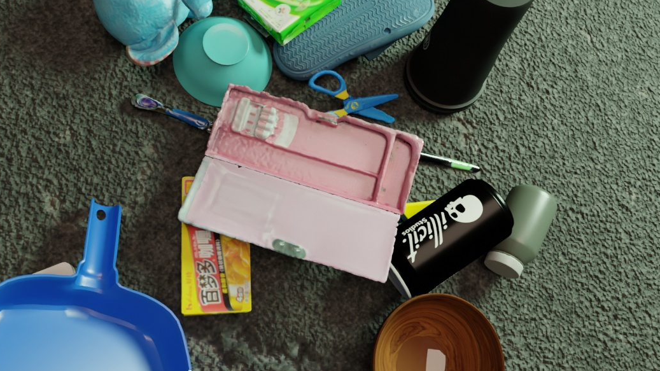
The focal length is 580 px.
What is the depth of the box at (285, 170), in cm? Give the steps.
Opposite edges: (204, 152), (402, 210)
Actual size ≈ 22.8 cm
Size in pixels = sqrt((402 - 204)^2 + (210 - 152)^2) = 206 px
Distance from the camera = focal length * actual size / size in pixels = 580 * 22.8 / 206 = 64.2 cm
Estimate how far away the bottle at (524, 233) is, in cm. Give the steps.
Opposite edges: (540, 187), (499, 275)
Actual size ≈ 11.7 cm
Size in pixels = sqrt((540 - 499)^2 + (275 - 187)^2) = 97 px
Distance from the camera = focal length * actual size / size in pixels = 580 * 11.7 / 97 = 70.0 cm
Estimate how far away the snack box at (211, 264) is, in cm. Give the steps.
Opposite edges: (187, 224), (187, 316)
Actual size ≈ 10.2 cm
Size in pixels = 316 - 224 = 92 px
Distance from the camera = focal length * actual size / size in pixels = 580 * 10.2 / 92 = 64.3 cm
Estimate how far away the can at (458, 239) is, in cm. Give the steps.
Opposite edges: (389, 278), (503, 201)
Actual size ≈ 15.7 cm
Size in pixels = sqrt((503 - 389)^2 + (278 - 201)^2) = 138 px
Distance from the camera = focal length * actual size / size in pixels = 580 * 15.7 / 138 = 66.0 cm
